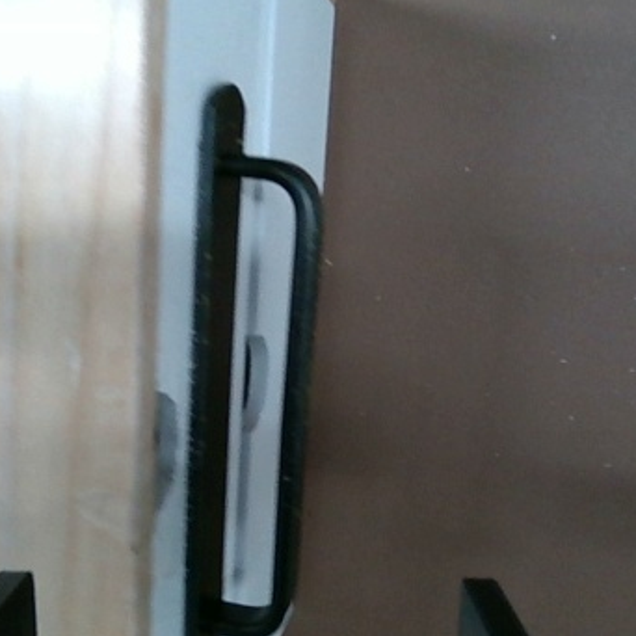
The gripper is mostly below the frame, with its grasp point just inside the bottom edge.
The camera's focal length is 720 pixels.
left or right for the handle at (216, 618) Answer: Left
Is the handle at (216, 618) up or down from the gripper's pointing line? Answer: Down
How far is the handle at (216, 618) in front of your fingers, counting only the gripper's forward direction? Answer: 7.6 centimeters
